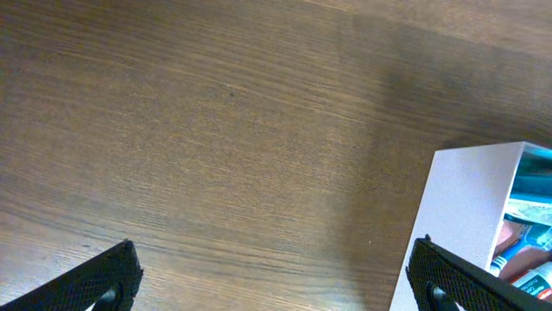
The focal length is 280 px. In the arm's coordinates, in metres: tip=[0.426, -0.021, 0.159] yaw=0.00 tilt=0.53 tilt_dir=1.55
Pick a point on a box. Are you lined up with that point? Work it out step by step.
Box: at (472, 172)
Where the gripper would land: (272, 205)
Offset right in the image ≈ 0.150 m
Offset up in the image ≈ 0.032 m
Image right, in the arm's axes = (cos(yaw), sin(yaw)) = (cos(0.00), sin(0.00)) = (1.000, 0.000)
Image up, in the arm's axes = (-sin(yaw), cos(yaw)) = (0.000, 1.000)
Move = offset right × image right + offset up × image up = 0.150 × (1.000, 0.000) + 0.032 × (0.000, 1.000) = (0.150, 0.032) m
Target = tip + move = (0.426, -0.021) + (0.150, 0.032) = (0.576, 0.011) m
Length of the move = √(0.150² + 0.032²) = 0.153 m
Lined up (within 0.02 m)? 0.153 ≥ 0.02, so no
